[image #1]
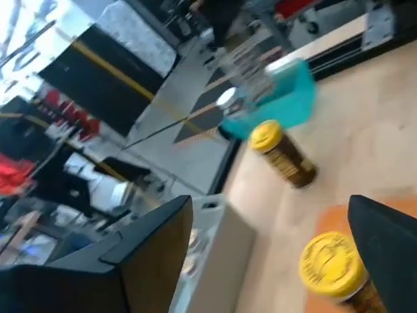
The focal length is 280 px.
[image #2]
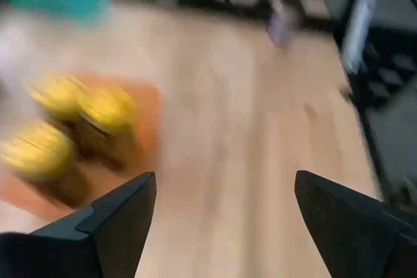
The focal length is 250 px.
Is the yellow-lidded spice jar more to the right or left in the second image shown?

Left

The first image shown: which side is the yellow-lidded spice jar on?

Right

